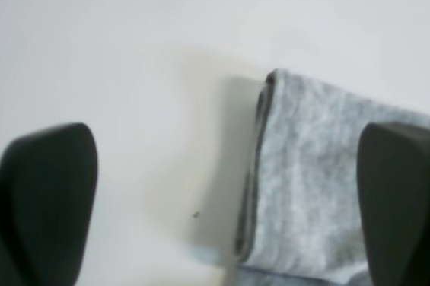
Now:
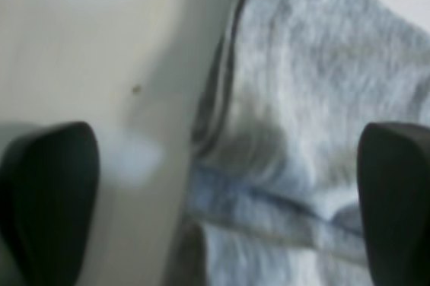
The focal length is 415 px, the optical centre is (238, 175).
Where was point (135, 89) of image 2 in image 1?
[194, 215]
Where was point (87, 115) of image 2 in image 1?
[167, 243]
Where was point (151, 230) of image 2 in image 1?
out of view
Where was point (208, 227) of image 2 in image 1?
out of view
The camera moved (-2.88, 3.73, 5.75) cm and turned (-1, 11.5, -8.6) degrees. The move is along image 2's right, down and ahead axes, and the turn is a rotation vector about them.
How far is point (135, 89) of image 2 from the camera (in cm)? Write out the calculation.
Match in image 1: (194, 215)
Lens distortion: small
Corrected for the turn = (194, 215) rotated by (1, -11.5, 8.6) degrees = (102, 196)
Shift in y = 196 - 89 = 107 px
Pixels from centre = 196 - 175 = 21 px
Depth = (focal length * move down - pixels from centre * move ahead) / shift = (415 * 3.73 - 21 * 5.75) / 107 = (1547.95 - 120.75) / 107 = 1427.2 / 107 = 13.3 cm
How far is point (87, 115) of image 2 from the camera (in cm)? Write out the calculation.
Match in image 1: (167, 243)
Lens distortion: small
Corrected for the turn = (167, 243) rotated by (1, -11.5, 8.6) degrees = (68, 221)
Shift in y = 221 - 115 = 106 px
Pixels from centre = 221 - 175 = 46 px
Depth = (focal length * move down - pixels from centre * move ahead) / shift = (415 * 3.73 - 46 * 5.75) / 106 = (1547.95 - 264.5) / 106 = 1283.45 / 106 = 12.1 cm
